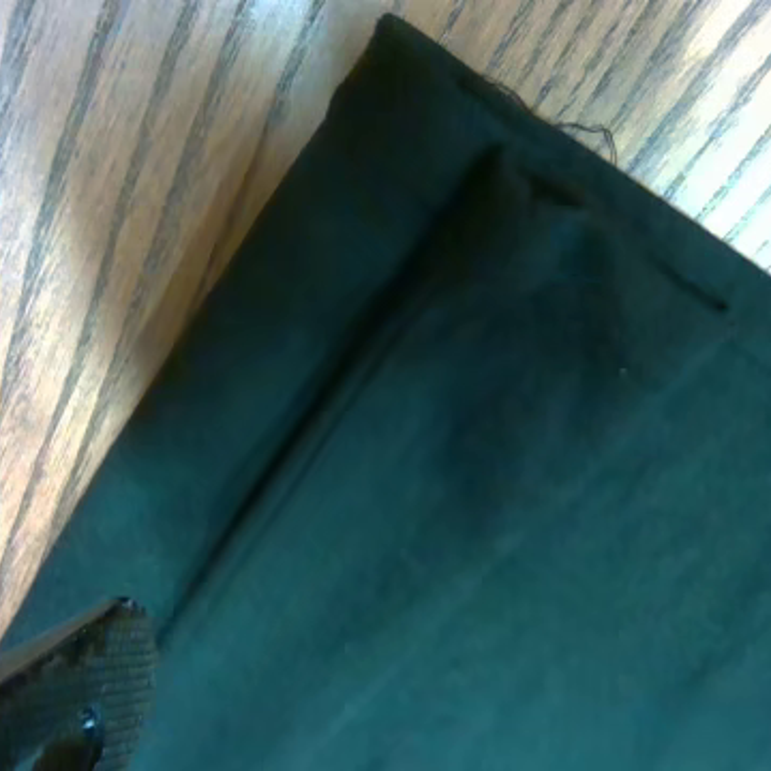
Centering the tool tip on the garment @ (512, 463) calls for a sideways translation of 0.009 meters right.
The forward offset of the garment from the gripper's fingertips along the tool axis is 0.073 meters.
